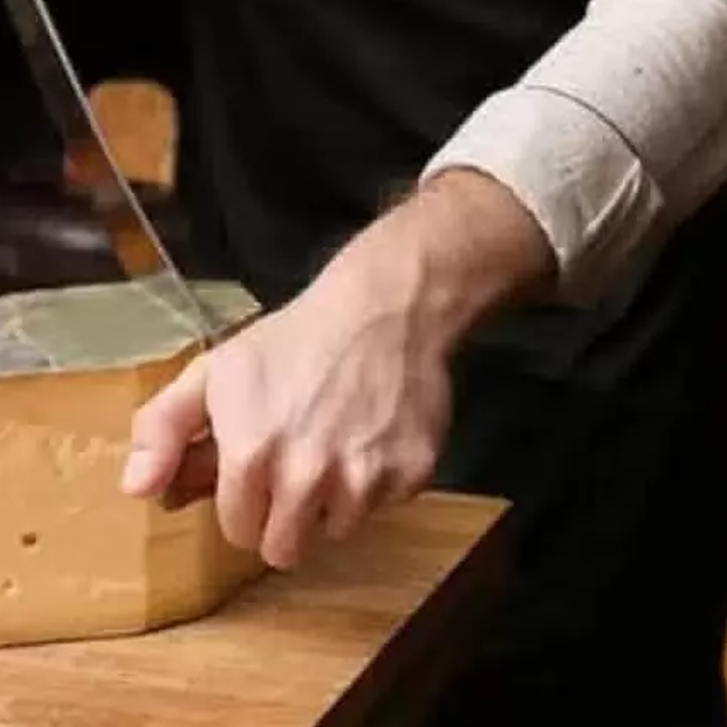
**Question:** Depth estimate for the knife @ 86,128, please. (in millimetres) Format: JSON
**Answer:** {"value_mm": 2249}

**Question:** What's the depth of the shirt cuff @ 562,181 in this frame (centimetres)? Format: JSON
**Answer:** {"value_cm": 209.2}

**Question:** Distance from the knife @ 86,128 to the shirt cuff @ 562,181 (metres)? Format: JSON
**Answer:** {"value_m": 0.273}

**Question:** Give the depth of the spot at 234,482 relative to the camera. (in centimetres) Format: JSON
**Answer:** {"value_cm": 197.5}

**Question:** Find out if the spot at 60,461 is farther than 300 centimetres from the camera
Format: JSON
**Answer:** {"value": false}

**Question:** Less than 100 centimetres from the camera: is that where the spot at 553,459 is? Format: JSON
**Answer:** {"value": false}

